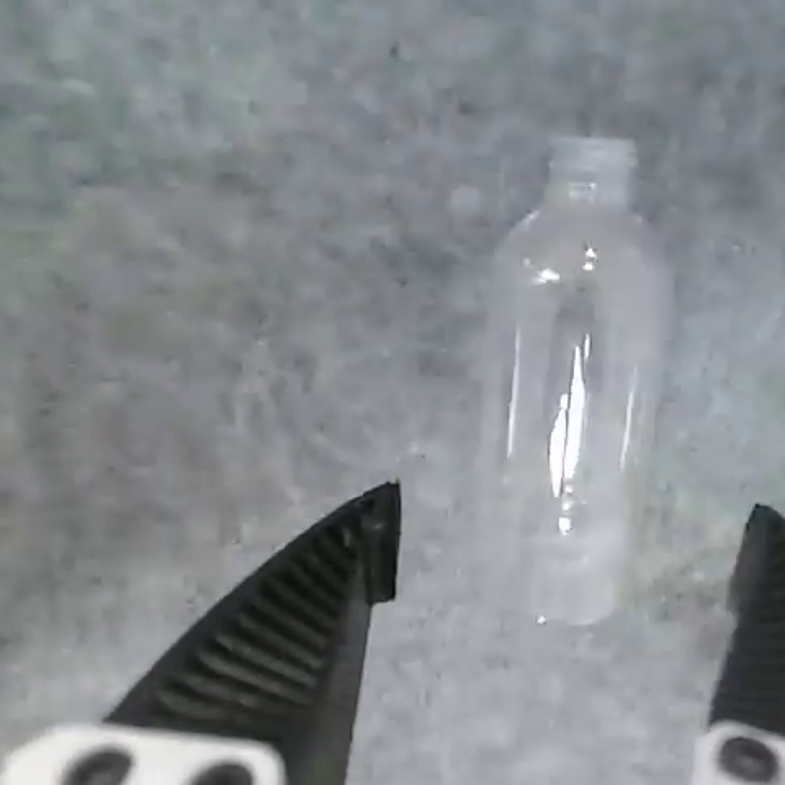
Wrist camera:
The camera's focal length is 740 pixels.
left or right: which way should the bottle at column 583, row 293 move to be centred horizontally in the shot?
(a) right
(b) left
b
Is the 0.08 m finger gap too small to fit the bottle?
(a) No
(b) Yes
a
